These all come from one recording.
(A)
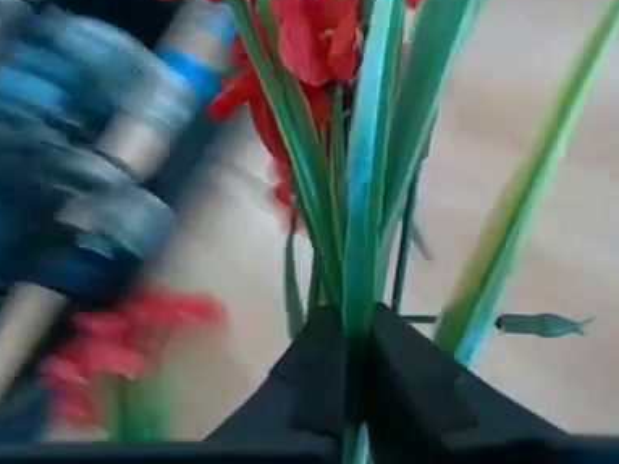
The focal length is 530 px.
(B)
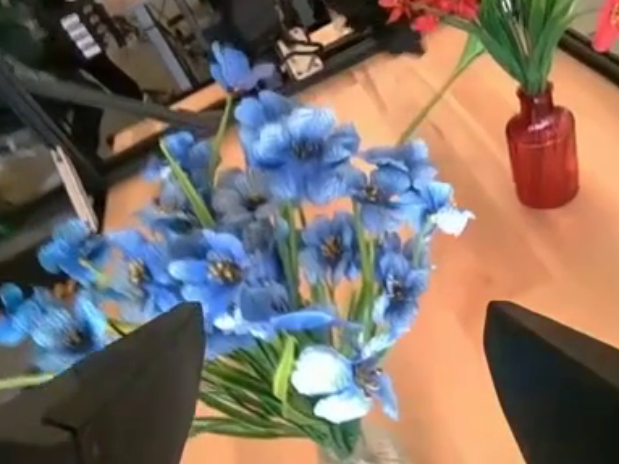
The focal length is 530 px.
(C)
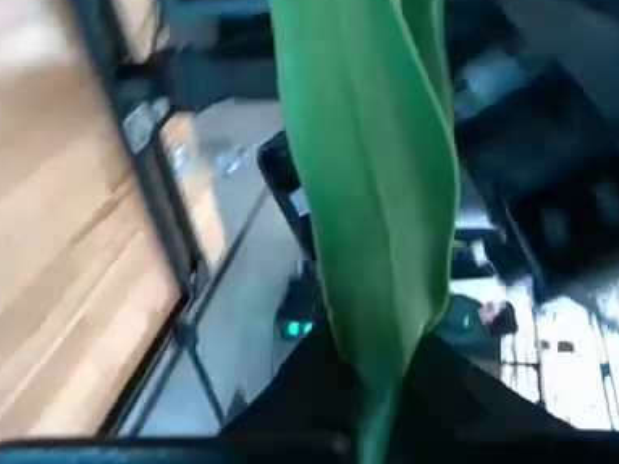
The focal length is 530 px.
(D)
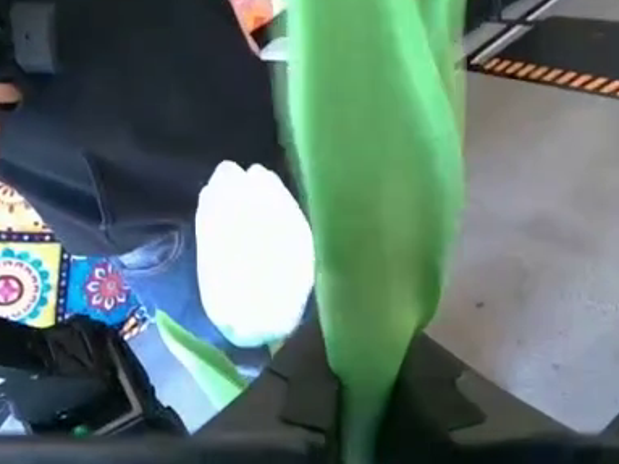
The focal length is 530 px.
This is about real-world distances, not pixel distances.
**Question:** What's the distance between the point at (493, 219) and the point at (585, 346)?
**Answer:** Approx. 22.9 inches

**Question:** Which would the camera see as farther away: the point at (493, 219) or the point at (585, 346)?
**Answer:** The point at (493, 219)

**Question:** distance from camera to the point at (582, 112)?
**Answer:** Approx. 83.3 inches

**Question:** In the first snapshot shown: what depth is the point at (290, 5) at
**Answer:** Approx. 4.6 inches

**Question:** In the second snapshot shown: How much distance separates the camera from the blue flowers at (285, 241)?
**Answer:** Approx. 8.7 inches

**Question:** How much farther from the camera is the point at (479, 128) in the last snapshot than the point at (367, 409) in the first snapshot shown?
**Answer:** 86.3 inches

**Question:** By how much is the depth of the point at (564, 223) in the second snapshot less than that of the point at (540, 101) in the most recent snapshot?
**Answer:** 69.5 inches

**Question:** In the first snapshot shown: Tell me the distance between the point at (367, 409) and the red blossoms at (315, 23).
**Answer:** Approx. 3.2 inches

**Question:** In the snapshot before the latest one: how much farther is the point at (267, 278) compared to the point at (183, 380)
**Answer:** Approx. 40.7 inches

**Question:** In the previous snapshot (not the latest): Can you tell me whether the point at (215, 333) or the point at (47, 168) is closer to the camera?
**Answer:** The point at (47, 168)

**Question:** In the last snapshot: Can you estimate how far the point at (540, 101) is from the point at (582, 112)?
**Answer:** Approx. 8.2 inches

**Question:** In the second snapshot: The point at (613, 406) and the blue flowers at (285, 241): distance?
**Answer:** Approx. 6.2 inches

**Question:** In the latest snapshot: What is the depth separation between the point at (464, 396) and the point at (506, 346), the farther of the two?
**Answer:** Approx. 54.2 inches

